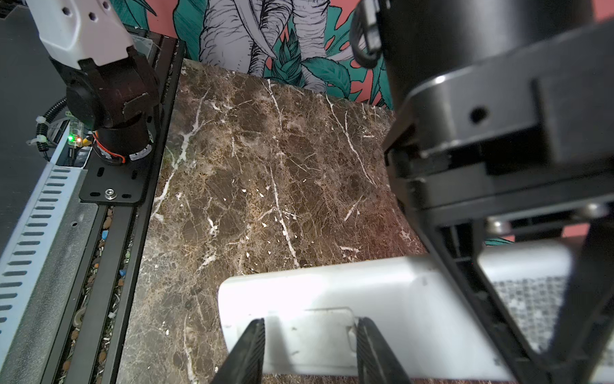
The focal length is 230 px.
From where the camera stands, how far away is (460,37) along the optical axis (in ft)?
0.204

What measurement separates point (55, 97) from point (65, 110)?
0.100 feet

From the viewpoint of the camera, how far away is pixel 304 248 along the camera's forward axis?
38.5cm

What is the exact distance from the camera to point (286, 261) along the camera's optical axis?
0.363 metres

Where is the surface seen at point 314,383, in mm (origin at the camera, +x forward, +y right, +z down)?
(291, 10, 236)

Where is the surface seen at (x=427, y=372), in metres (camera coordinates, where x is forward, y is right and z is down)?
(0.093, 0.051, 0.071)

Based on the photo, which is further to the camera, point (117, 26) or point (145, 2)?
point (145, 2)

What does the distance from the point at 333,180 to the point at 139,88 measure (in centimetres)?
34.6

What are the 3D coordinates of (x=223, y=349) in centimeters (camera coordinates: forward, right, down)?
(27.8, -10.4, 18.4)

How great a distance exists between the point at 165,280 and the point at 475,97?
35.5cm

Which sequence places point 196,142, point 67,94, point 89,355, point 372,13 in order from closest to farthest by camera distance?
point 372,13 → point 89,355 → point 67,94 → point 196,142

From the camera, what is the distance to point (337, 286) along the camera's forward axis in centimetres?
10.2

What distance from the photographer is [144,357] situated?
0.251 m

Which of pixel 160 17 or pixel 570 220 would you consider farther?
pixel 160 17

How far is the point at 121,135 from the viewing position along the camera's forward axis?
12.42 inches

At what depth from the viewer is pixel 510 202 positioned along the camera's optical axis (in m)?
0.060

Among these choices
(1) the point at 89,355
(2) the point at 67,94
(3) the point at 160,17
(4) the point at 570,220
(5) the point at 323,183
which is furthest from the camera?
(3) the point at 160,17

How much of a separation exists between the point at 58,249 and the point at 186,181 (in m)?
0.164

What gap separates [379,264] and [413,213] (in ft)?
0.129

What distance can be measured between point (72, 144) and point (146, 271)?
0.219m

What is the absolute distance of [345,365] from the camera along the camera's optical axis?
0.100 m

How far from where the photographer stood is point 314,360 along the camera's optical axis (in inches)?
4.07
